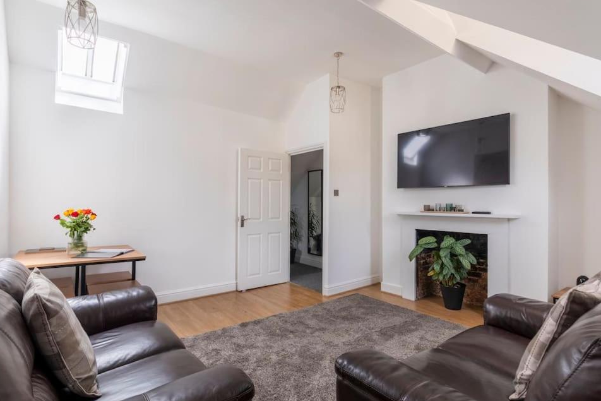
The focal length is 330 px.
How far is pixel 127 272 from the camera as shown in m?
3.41

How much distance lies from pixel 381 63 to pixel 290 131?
1.61 metres

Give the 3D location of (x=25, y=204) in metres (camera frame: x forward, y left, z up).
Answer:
(3.08, 2.62, -0.04)

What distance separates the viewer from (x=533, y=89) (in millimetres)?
3176

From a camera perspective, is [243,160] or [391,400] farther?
[243,160]

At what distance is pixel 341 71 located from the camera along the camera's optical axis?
424 cm

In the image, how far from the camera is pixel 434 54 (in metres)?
3.79

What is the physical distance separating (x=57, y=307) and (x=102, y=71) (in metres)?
3.44

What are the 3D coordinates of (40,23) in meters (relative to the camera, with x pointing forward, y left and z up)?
(2.92, 2.33, 1.58)

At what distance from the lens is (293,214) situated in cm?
652

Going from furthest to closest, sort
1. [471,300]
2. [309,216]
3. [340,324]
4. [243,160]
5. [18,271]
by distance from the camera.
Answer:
[309,216], [243,160], [471,300], [340,324], [18,271]

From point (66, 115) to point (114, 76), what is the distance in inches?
29.1

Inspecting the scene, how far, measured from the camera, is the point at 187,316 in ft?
11.3

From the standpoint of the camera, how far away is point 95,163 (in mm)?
3458

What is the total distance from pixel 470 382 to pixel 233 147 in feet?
12.6

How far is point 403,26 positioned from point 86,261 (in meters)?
3.20

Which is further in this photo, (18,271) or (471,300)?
(471,300)

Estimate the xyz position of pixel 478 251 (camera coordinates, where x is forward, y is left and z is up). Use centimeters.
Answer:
(372, -203, -59)

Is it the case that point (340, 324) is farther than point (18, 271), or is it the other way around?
point (340, 324)

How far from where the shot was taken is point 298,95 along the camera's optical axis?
188 inches

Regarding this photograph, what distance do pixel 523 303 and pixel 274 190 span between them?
3.45 meters

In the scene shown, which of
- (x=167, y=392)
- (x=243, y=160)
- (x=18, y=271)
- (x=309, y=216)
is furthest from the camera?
(x=309, y=216)

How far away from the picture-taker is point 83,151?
3.39 metres
